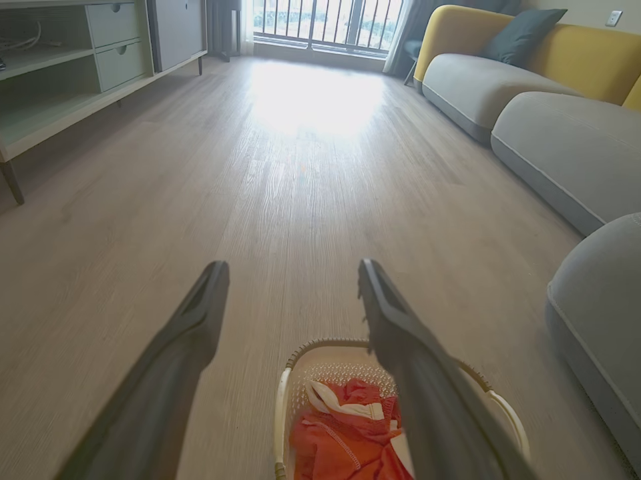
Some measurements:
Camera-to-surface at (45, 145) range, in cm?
Close to 118 centimeters.
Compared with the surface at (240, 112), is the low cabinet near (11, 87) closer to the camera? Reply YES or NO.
YES
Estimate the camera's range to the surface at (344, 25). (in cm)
351 centimeters from the camera.
